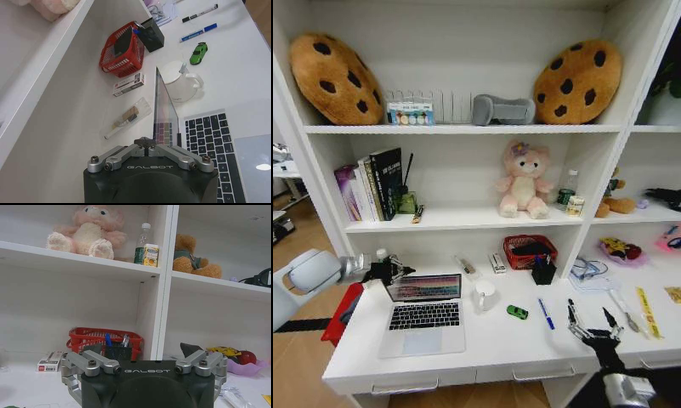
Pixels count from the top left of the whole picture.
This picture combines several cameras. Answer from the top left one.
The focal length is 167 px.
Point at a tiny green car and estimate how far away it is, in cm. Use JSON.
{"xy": [197, 53], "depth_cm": 54.5}
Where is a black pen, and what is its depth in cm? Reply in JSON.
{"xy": [199, 12], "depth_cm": 69.9}
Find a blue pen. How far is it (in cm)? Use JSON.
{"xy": [197, 32], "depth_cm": 62.3}
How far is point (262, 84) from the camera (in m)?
0.39
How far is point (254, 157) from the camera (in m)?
0.32
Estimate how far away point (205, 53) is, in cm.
55.2
